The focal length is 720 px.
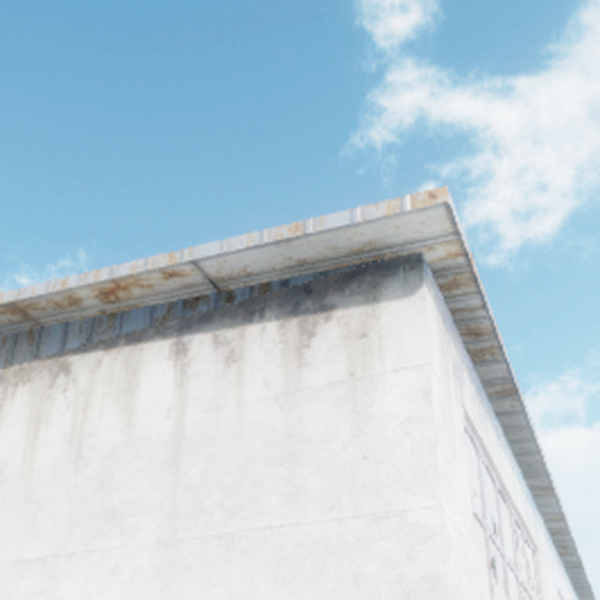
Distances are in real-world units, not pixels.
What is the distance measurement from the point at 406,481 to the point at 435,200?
2558mm

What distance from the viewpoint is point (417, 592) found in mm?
5542

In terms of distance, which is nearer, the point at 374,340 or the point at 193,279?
the point at 374,340

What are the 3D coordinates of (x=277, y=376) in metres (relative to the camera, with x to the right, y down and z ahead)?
(-0.24, 0.80, 7.36)

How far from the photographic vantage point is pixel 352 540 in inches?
237

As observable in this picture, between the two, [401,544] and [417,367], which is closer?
[401,544]

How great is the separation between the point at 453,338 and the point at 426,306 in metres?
1.26

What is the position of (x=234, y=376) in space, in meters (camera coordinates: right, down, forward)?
(-0.70, 0.83, 7.60)

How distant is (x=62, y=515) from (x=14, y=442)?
1.43 metres

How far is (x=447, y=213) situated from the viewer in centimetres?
703

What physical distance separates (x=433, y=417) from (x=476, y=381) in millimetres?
2983

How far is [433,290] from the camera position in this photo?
766 centimetres

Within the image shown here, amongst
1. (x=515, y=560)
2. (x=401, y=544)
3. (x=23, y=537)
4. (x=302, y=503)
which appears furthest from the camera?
(x=515, y=560)

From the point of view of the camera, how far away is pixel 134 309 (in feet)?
29.1

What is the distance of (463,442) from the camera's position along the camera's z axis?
24.5ft

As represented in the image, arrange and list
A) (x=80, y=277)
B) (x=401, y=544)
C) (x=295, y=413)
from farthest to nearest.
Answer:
(x=80, y=277), (x=295, y=413), (x=401, y=544)

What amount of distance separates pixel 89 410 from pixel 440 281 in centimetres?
418

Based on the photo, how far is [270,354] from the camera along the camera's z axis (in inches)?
298

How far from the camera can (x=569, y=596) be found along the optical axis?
16.1 meters

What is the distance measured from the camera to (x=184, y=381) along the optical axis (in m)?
7.87

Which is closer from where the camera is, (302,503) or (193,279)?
(302,503)

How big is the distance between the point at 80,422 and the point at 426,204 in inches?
176

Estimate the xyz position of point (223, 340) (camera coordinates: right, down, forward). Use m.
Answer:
(-0.85, 0.47, 7.96)
